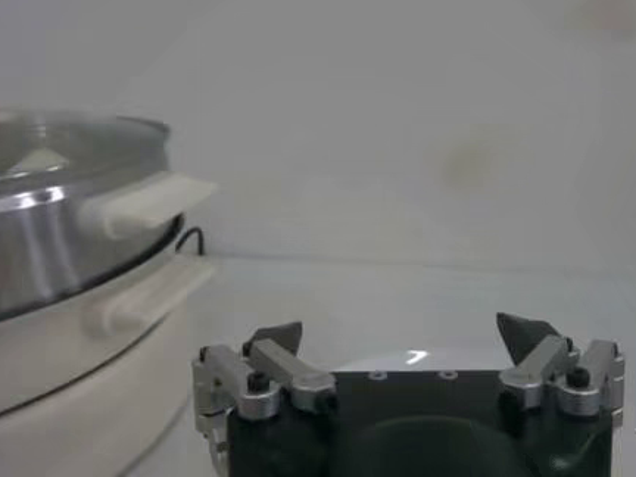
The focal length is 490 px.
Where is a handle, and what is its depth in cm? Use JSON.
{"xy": [142, 305], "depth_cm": 29.5}
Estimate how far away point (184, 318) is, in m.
0.41
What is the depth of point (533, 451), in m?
0.13
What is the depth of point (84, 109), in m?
0.63
